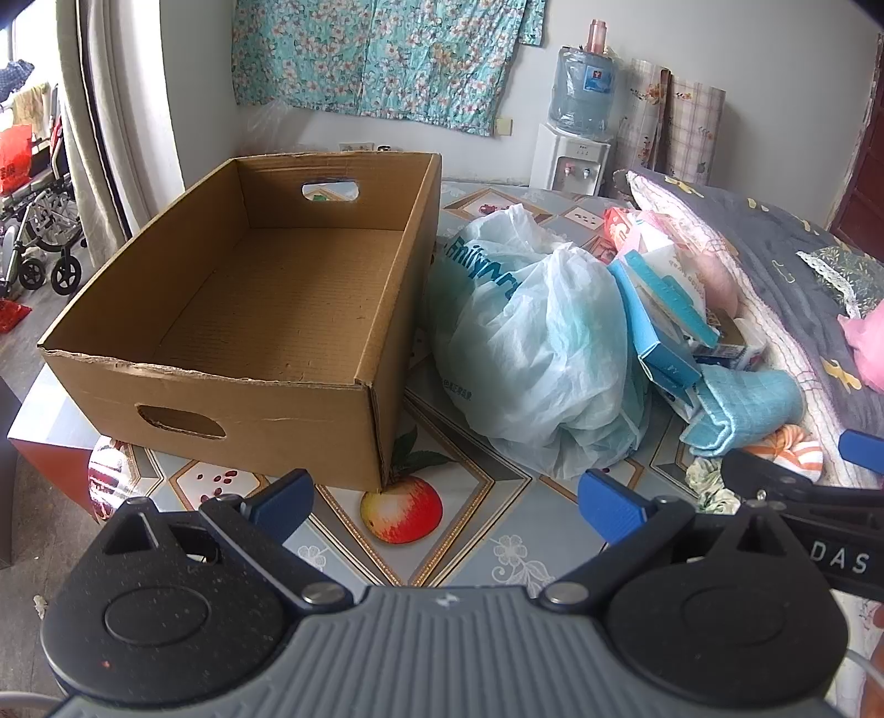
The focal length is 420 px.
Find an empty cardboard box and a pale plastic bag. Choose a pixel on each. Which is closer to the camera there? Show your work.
Empty cardboard box: pixel (264, 309), depth ~ 40.9 cm
Pale plastic bag: pixel (530, 354), depth ~ 26.9 cm
Depths: 26.9 < 40.9
Closer to the camera: pale plastic bag
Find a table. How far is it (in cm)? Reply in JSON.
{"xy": [474, 529], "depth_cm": 26.5}
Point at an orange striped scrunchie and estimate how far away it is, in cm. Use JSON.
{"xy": [789, 447], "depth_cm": 27.3}
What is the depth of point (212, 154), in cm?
139.0
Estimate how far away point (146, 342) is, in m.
0.34
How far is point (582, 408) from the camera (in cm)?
26.2
